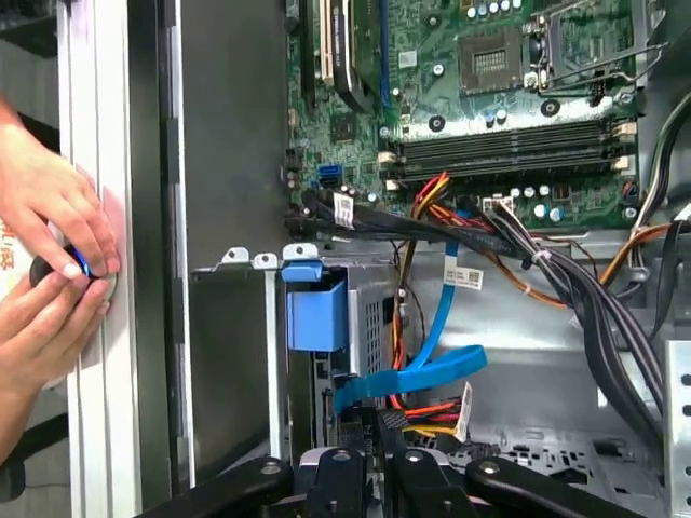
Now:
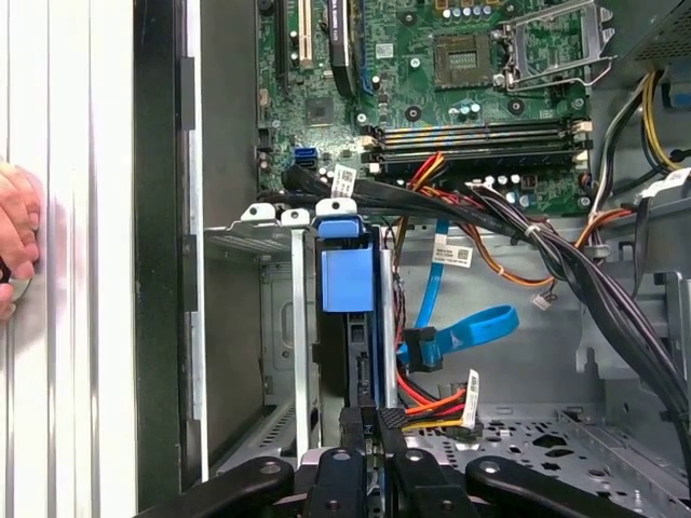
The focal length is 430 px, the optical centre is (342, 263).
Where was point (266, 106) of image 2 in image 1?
[294, 125]
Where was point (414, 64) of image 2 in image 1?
[437, 70]
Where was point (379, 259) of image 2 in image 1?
[347, 299]
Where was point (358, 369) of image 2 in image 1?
[324, 404]
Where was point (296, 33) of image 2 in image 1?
[318, 52]
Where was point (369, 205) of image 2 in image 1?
[371, 230]
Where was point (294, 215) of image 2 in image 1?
[264, 259]
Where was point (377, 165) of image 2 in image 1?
[392, 183]
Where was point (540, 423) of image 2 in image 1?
[570, 453]
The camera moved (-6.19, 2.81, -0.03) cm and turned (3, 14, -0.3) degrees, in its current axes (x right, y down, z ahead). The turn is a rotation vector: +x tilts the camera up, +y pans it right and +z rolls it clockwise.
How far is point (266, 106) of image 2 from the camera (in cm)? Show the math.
Same point in image 1: (294, 125)
Lens distortion: small
With the camera's turn undone = (294, 125) rotated by (-3, -14, 0.3) degrees = (185, 142)
Disparity in x = 185 - 266 = -81 px
Pixels from centre = 185 - 342 = -157 px
Depth = (focal length * move right - pixels from centre * move ahead) / disparity = (430 * (-6.19) - (-157) * (-0.03)) / (-81) = (-2661.7 - 4.71) / (-81) = -2666.41 / (-81) = 32.9 cm
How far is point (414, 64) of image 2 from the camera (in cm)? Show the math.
Same point in image 1: (437, 70)
Lens distortion: small
With the camera's turn undone = (437, 70) rotated by (-3, -14, 0.3) degrees = (330, 101)
Disparity in x = 330 - 414 = -84 px
Pixels from centre = 330 - 342 = -12 px
Depth = (focal length * move right - pixels from centre * move ahead) / disparity = (430 * (-6.19) - (-12) * (-0.03)) / (-84) = (-2661.7 - 0.36) / (-84) = -2662.06 / (-84) = 31.7 cm
